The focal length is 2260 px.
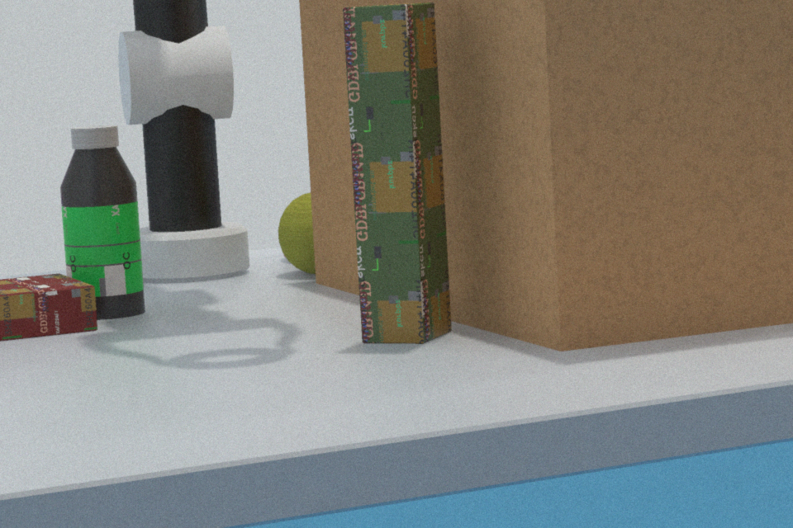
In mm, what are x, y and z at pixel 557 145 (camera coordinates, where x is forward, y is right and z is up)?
(1205, 86, 63)

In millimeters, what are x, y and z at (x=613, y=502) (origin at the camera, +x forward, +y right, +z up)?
(3751, 359, -395)

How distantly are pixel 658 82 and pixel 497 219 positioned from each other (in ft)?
0.403

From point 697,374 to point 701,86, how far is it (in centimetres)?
18.9

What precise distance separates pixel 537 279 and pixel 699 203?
98 millimetres

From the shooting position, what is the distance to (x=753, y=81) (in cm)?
124.7

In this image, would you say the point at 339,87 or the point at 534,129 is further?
the point at 339,87

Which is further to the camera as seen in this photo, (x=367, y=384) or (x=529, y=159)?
(x=529, y=159)

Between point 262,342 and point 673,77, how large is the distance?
0.283 metres

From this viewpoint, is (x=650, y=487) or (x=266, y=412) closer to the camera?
(x=266, y=412)

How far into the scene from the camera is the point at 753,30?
124.4 cm

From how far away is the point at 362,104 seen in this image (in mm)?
1264

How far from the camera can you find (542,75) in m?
1.205

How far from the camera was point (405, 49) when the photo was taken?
125.0 centimetres

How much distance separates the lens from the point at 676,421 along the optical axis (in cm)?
106.6

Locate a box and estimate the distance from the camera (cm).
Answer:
(397, 172), 126.1 cm

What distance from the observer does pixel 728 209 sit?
1248mm

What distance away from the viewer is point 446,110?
4.357 feet
